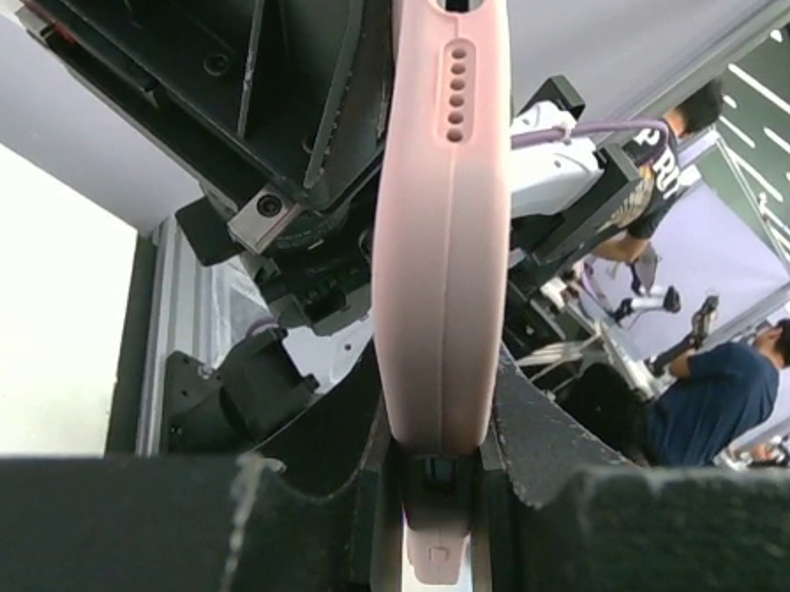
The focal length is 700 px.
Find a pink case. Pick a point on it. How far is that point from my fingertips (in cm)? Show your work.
Where the fingertips would meet: pixel (438, 332), depth ≈ 14.9 cm
Pink case: pixel (439, 249), depth ≈ 6.8 cm
Forward = object depth - fingertip depth = 6.8 - 14.9 = -8.1 cm
Right of the fingertips ≈ 0.1 cm
Down from the fingertips ≈ -1.7 cm
Distance = sqrt(forward^2 + right^2 + down^2) = sqrt((-8.1)^2 + 0.1^2 + (-1.7)^2) = 8.3 cm
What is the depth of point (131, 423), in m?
0.567
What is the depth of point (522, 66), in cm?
79.5
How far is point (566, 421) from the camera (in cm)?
9.0
